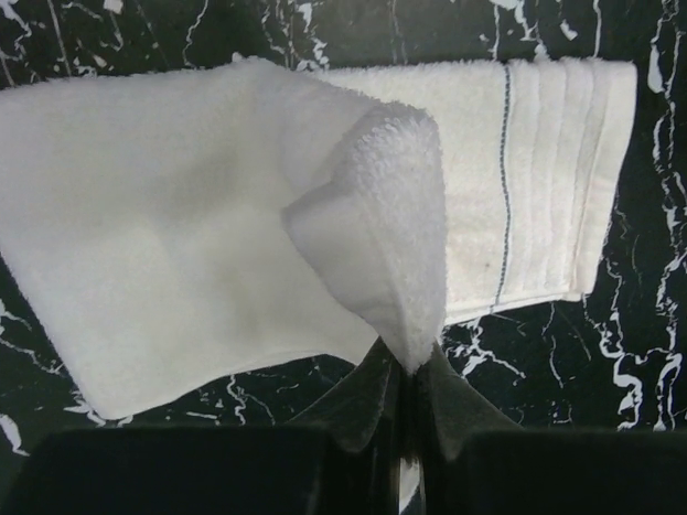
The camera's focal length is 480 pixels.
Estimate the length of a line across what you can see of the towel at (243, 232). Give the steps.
Physical size: about 31.4 cm
Endpoints: (4, 258), (613, 192)
Apparent size = sqrt((613 - 4)^2 + (258 - 192)^2) = 613 px
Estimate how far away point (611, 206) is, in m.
0.291
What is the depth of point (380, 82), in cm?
22.9
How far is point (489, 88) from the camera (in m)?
0.241
